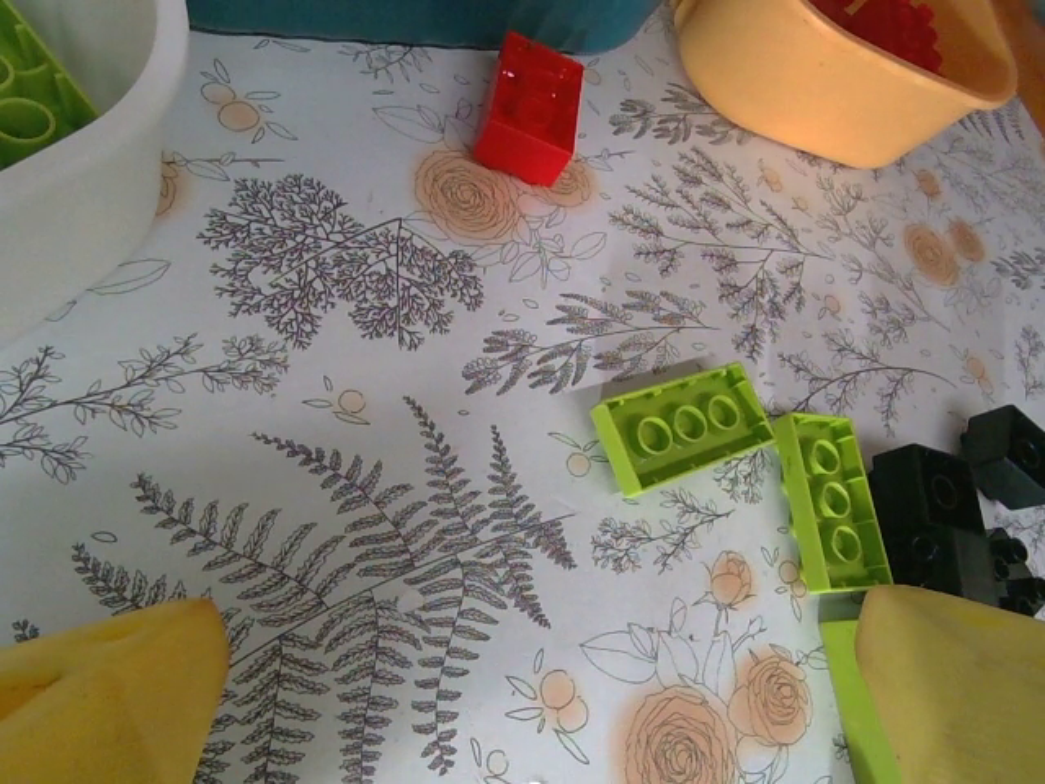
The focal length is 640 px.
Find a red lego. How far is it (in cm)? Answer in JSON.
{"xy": [528, 129], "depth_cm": 21.9}
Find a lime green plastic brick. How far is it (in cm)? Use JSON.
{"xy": [665, 432], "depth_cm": 21.0}
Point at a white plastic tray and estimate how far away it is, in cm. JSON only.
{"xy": [77, 203], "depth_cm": 12.1}
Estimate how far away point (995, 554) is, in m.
0.24
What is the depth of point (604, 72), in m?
0.28
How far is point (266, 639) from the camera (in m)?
0.15
